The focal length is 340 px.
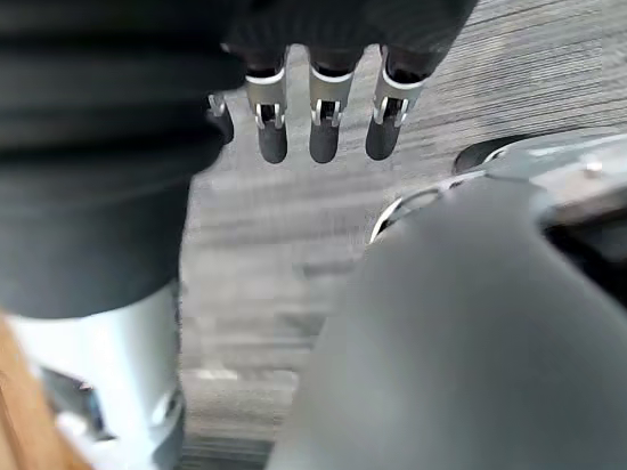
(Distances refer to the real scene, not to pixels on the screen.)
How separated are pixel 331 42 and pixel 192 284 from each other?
0.716m

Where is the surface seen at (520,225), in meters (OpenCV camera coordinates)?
(0.069, -0.003, 0.118)

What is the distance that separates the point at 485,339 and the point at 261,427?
73.3 centimetres

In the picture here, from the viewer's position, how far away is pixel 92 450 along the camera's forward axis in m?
0.102

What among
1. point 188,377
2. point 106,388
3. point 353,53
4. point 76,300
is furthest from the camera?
point 188,377

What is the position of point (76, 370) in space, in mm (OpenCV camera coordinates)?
(-59, 34, 83)

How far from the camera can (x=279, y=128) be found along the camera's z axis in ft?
0.530

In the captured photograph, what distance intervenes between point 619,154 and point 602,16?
1.596ft

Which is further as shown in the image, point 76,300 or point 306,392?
point 306,392

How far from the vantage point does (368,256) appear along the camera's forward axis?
0.131 metres

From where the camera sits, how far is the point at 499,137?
1.735 ft

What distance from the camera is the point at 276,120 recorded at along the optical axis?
0.508ft

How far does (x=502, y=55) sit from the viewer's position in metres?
0.513

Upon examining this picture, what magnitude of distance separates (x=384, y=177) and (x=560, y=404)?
524mm

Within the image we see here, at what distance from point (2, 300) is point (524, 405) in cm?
10.8

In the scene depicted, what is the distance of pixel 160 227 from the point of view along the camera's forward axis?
65mm

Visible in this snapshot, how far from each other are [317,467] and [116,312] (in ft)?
0.194

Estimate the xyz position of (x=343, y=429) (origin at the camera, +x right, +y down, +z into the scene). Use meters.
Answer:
(0.007, 0.048, 0.086)

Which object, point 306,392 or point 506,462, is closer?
point 506,462

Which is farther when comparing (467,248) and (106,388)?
(467,248)

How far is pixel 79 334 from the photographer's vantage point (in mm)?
68

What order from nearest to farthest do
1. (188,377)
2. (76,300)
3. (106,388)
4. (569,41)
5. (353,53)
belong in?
1. (76,300)
2. (106,388)
3. (353,53)
4. (569,41)
5. (188,377)

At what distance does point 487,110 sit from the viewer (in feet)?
1.725
